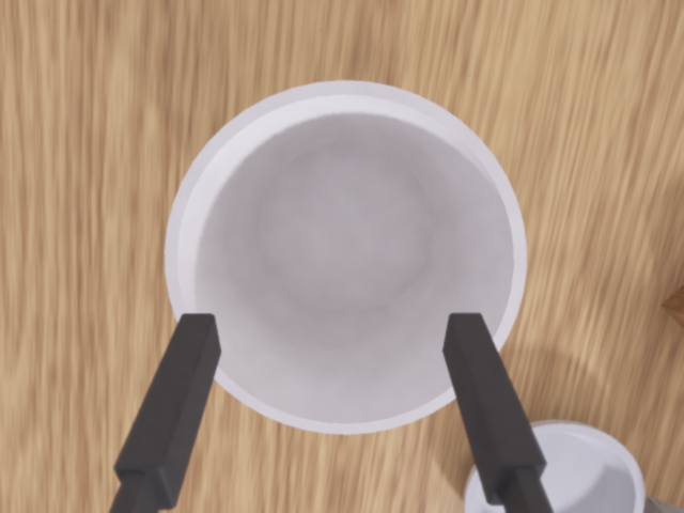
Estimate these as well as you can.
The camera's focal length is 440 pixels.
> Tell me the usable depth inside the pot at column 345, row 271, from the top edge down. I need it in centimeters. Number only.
9.2
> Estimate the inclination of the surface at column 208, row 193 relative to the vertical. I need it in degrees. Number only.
4
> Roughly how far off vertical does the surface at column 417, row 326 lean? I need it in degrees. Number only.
5
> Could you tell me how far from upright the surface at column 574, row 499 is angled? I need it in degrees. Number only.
90
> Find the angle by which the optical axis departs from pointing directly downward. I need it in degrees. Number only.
11
